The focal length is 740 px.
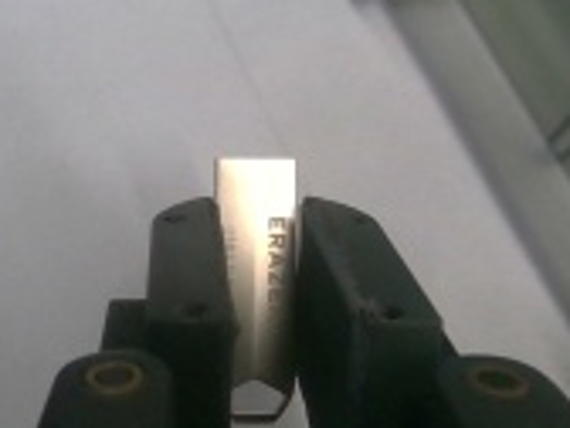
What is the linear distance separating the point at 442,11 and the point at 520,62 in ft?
0.080

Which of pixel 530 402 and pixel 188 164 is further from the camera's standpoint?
pixel 188 164

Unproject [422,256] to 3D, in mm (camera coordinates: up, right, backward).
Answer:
(-8, 26, -148)

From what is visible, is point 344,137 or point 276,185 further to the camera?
point 344,137

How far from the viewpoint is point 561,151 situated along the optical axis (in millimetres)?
147

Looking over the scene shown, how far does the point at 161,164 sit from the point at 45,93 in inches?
1.23

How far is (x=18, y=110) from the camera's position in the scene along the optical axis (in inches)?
6.14

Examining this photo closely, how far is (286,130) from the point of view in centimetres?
15.5

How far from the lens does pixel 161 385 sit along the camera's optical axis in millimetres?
68

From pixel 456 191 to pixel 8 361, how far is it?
0.313ft

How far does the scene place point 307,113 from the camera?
15.6 centimetres

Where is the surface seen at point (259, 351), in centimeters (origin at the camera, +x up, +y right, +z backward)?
(-1.9, -0.4, -10.0)

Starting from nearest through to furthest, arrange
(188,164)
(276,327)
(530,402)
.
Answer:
(530,402) → (276,327) → (188,164)

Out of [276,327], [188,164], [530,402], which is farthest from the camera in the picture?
[188,164]

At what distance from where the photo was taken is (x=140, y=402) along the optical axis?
0.065 m

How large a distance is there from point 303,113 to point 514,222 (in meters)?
0.047

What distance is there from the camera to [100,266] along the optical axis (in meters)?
0.147

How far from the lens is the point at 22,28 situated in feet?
0.528

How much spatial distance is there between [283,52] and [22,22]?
5.9cm

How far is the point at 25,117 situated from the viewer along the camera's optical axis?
156mm

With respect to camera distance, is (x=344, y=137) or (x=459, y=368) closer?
(x=459, y=368)

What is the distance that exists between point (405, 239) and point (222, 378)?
8.1 centimetres

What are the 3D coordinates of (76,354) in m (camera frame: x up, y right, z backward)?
(-0.028, -0.042, -0.143)
